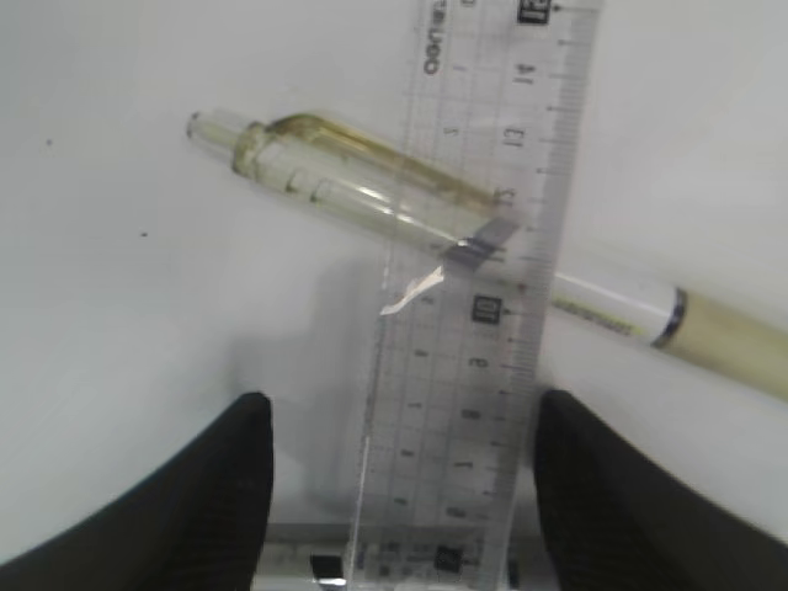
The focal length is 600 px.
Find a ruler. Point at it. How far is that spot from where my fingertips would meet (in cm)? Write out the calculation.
Where the fingertips would meet: at (405, 435), depth ≈ 12.0 cm
Ruler: at (499, 67), depth ≈ 11.0 cm
Ahead = object depth − fingertip depth = 11.0 − 12.0 = -1.0 cm
Right of the fingertips ≈ 1.7 cm
Down from the fingertips ≈ -6.9 cm
Total distance = √(ahead² + right² + down²) = √((-1.0)² + 1.7² + (-6.9)²) = 7.2 cm
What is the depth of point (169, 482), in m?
0.085
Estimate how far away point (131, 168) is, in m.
0.126
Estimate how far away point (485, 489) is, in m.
0.121
